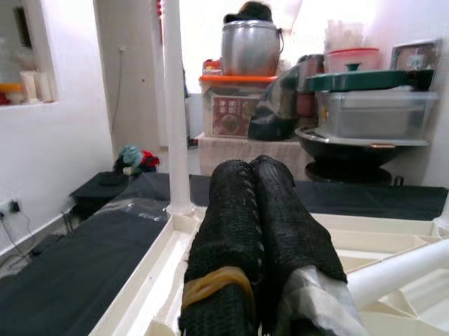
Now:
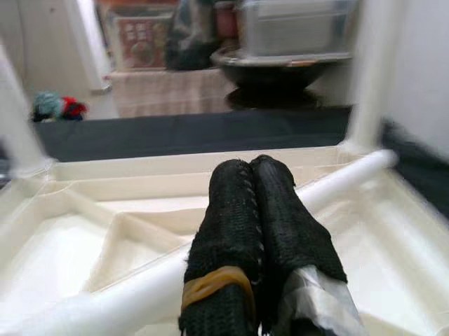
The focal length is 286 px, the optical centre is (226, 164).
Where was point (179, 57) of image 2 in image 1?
[260, 129]
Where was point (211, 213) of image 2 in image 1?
on the gripper
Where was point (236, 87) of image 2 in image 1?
[311, 160]
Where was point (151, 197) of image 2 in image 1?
hidden
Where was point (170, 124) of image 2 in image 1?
hidden
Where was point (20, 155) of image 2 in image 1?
[178, 198]
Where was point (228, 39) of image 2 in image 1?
[303, 117]
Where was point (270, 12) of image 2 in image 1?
[355, 104]
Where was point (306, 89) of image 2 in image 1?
[381, 168]
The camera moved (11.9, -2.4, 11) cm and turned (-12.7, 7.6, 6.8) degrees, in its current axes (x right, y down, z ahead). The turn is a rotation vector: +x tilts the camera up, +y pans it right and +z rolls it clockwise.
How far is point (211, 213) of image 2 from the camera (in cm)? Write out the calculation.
In image 1: it moves with the camera, so can't triangulate
Depth ~ 7.0 cm
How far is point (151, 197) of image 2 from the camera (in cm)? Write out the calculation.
In image 1: hidden, so can't triangulate
Depth ~ 36.3 cm
